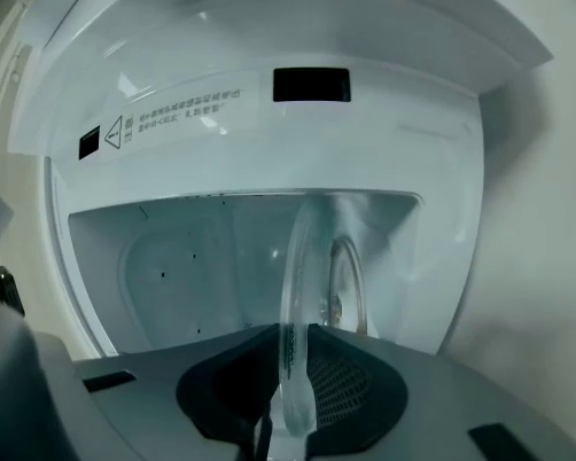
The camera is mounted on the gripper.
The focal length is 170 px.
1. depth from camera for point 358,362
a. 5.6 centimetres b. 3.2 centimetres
a. 5.6 centimetres
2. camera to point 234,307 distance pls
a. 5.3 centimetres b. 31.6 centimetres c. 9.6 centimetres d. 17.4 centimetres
b. 31.6 centimetres
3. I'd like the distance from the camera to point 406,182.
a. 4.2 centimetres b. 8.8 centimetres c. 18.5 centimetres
a. 4.2 centimetres
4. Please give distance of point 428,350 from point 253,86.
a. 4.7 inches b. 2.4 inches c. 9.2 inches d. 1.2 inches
a. 4.7 inches
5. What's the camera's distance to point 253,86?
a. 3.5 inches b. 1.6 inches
b. 1.6 inches
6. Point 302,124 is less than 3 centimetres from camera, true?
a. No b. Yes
a. No
